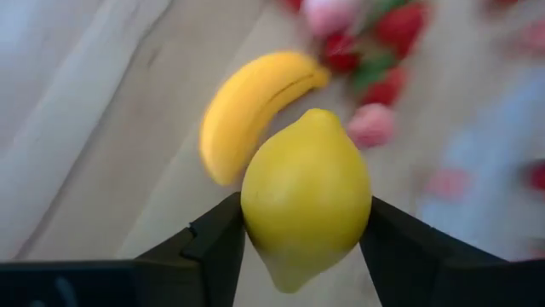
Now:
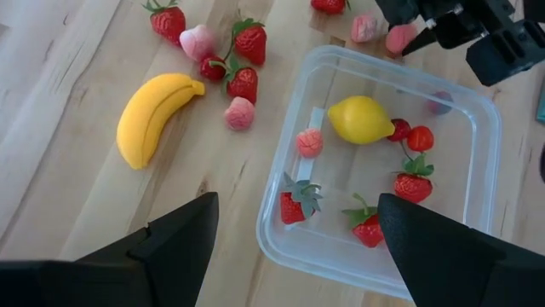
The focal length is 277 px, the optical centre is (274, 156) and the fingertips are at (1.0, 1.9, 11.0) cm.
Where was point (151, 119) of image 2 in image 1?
[252, 122]
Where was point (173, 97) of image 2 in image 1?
[285, 92]
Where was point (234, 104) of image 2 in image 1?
[374, 115]
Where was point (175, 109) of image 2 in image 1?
[283, 106]
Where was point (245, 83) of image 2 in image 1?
[394, 86]
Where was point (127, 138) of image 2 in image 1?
[217, 144]
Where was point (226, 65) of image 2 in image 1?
[361, 51]
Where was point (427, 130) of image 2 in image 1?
out of view
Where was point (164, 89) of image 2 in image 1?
[276, 79]
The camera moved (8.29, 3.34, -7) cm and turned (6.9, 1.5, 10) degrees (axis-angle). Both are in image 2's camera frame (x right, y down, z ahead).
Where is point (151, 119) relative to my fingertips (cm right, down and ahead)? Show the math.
Same point in image 1: (252, 122)
Lens distortion: small
Corrected for the turn = (252, 122) rotated by (-6.9, -1.5, -10) degrees = (242, 160)
Parallax in x = 242 - 151 = 91 px
Pixels from centre = 242 - 274 = -32 px
Depth = (focal length * move right - pixels from centre * move ahead) / parallax = (277 * 8.29 - (-32) * (-7)) / 91 = (2296.33 - 224) / 91 = 2072.33 / 91 = 22.8 cm
Right of the camera = (x - centre x) * depth / focal length = (151 - 274) * 22.8 / 277 = -10.1 cm
Down from the camera = (y - centre y) * depth / focal length = (119 - 156) * 22.8 / 277 = -3.0 cm
Offset = (right, down, depth) - fingertips = (-10.1, -3.0, 22.8) - (1.0, 1.9, 11.0) = (-11.1, -4.9, 11.8) cm
Would the fingertips close on that exact spot? no
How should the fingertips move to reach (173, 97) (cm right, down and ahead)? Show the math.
Same point in image 1: (285, 92)
Lens distortion: small
Corrected for the turn = (285, 92) rotated by (-6.9, -1.5, -10) degrees = (269, 126)
Parallax in x = 269 - 173 = 96 px
Pixels from centre = 269 - 274 = -5 px
Depth = (focal length * move right - pixels from centre * move ahead) / parallax = (277 * 8.29 - (-5) * (-7)) / 96 = (2296.33 - 35) / 96 = 2261.33 / 96 = 23.6 cm
Right of the camera = (x - centre x) * depth / focal length = (173 - 274) * 23.6 / 277 = -8.6 cm
Down from the camera = (y - centre y) * depth / focal length = (97 - 156) * 23.6 / 277 = -5.0 cm
Offset = (right, down, depth) - fingertips = (-8.6, -5.0, 23.6) - (1.0, 1.9, 11.0) = (-9.6, -6.9, 12.6) cm
Would the fingertips close on that exact spot? no
